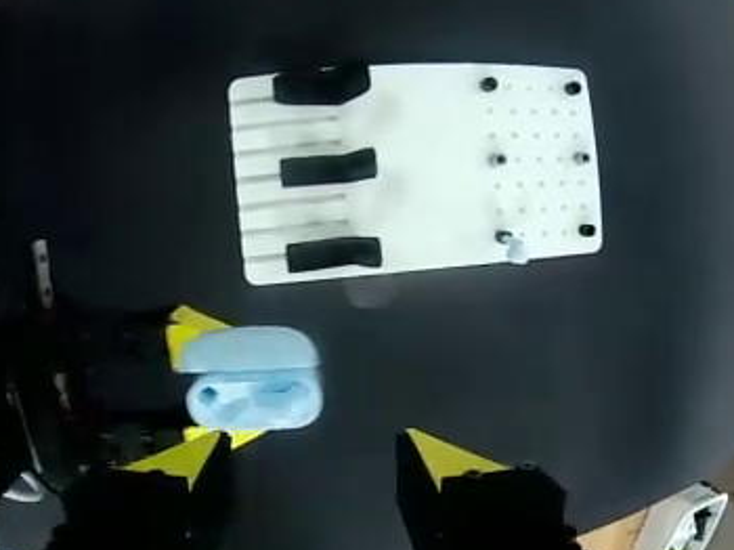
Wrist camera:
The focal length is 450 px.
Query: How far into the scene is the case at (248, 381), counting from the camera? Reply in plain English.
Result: Close to 0.152 m.
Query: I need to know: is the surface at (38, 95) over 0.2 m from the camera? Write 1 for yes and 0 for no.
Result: 1
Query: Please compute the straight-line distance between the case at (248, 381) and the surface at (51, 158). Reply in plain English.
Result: ~0.297 m
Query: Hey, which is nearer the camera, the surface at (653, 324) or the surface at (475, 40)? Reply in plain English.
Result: The surface at (475, 40), it seems.
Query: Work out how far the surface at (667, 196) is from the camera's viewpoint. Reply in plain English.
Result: I'd estimate 0.356 m.
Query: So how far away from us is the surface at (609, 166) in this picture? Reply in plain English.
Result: It's roughly 0.346 m from the lens.
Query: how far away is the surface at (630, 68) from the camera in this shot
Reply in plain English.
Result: The depth is 0.335 m.
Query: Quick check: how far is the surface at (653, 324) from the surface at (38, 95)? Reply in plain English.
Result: It's about 0.610 m.
